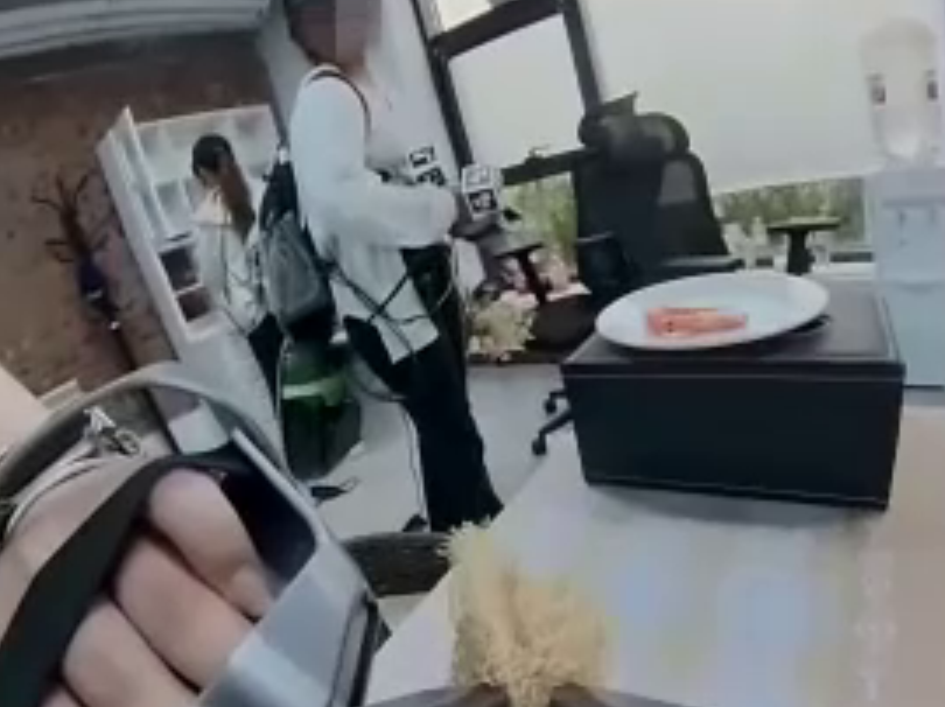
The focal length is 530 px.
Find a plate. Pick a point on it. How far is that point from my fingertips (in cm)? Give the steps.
Where the fingertips would meet: pixel (501, 680), depth ≈ 10.7 cm
Plate: pixel (778, 306), depth ≈ 30.8 cm
Forward = object depth - fingertip depth = 30.8 - 10.7 = 20.1 cm
Right of the fingertips ≈ 15.9 cm
Down from the fingertips ≈ -13.2 cm
Straight-line distance = √(forward² + right² + down²) = √(20.1² + 15.9² + (-13.2)²) = 28.8 cm
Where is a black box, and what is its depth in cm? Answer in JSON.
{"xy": [796, 418], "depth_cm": 27.7}
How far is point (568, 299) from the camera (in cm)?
213.9
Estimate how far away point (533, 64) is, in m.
2.429
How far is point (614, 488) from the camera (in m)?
0.369
